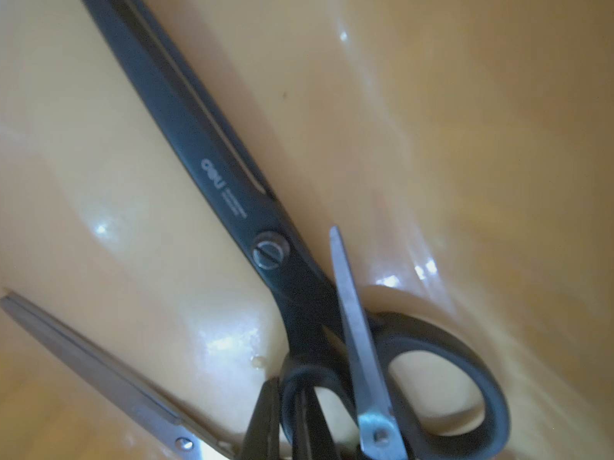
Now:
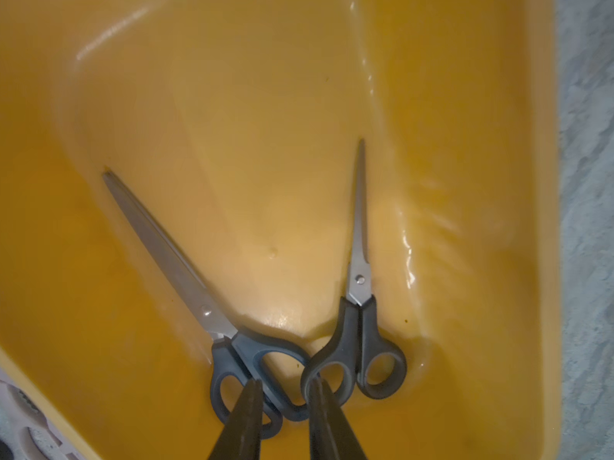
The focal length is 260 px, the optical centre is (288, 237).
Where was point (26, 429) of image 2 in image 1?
out of view
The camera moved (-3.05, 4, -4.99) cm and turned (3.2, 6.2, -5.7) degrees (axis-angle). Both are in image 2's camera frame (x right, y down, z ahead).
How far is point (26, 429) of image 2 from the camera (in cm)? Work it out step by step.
Match in image 1: out of view, so can't triangulate
Depth: about 19.0 cm
